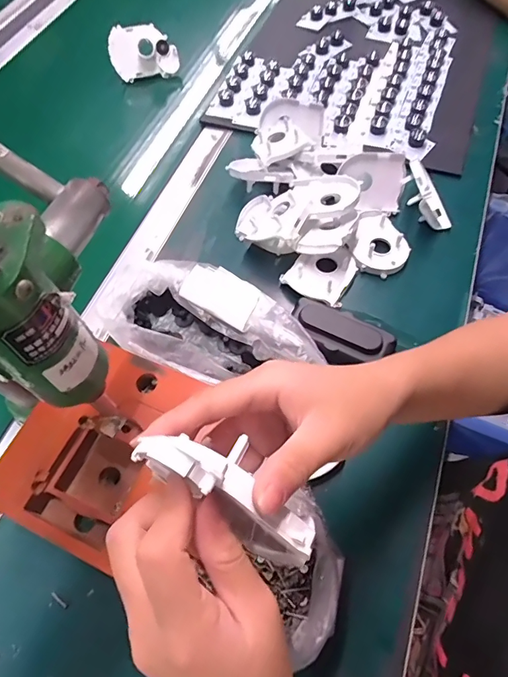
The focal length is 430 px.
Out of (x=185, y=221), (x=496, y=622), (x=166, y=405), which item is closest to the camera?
(x=496, y=622)

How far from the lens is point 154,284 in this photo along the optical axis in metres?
0.445

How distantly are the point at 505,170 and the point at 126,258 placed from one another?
121.4cm

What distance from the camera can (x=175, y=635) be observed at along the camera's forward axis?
0.156 meters

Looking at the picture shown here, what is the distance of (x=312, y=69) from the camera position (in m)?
0.644

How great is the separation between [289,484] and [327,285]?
0.992ft

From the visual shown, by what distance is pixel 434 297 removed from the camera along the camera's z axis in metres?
0.465

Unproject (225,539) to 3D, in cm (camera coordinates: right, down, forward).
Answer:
(-1.3, 8.8, 18.6)

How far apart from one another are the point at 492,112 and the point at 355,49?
9.08 inches

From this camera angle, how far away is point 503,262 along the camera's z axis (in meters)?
0.771

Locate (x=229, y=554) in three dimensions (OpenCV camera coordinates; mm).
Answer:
(-11, 93, 184)

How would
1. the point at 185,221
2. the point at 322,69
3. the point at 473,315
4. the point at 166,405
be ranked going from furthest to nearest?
the point at 473,315, the point at 322,69, the point at 185,221, the point at 166,405

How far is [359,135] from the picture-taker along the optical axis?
583 millimetres

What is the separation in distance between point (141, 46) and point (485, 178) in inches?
20.23

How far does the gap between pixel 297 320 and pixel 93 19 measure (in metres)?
0.998

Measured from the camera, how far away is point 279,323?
417 millimetres

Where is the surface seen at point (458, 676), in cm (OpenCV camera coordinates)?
(10.7, 17.6, 22.3)

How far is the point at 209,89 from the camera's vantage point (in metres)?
0.635

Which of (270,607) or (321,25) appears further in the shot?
(321,25)

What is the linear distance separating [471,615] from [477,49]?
744 millimetres

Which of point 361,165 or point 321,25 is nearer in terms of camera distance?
point 361,165

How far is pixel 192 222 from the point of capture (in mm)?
529

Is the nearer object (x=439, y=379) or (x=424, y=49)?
(x=439, y=379)
